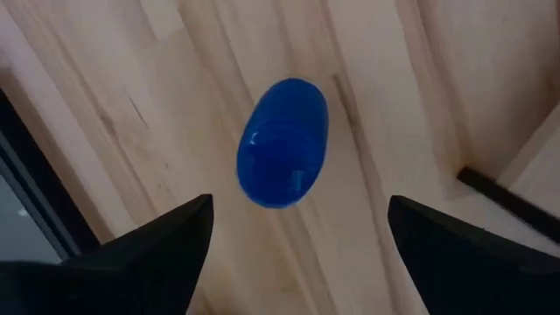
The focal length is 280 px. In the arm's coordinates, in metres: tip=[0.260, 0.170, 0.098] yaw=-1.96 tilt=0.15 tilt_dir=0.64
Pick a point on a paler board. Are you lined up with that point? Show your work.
Paler board: pixel (538, 162)
Where the gripper would land: (310, 187)
Error right in the picture ≈ 0.133 m
Error up in the picture ≈ 0.002 m
Picture right, in the arm's axes = (cos(yaw), sin(yaw)) = (cos(-1.96), sin(-1.96)) = (-0.379, -0.925)
Picture up, in the arm's axes = (-sin(yaw), cos(yaw)) = (0.925, -0.379)
Move = error right × picture right + error up × picture up = 0.133 × (-0.379, -0.925) + 0.002 × (0.925, -0.379) = (-0.049, -0.124) m
Target = tip + move = (0.260, 0.170) + (-0.049, -0.124) = (0.211, 0.046) m
Length of the move = √((-0.049)² + (-0.124)²) = 0.133 m
Lined up (within 0.02 m)? 0.133 ≥ 0.02, so no
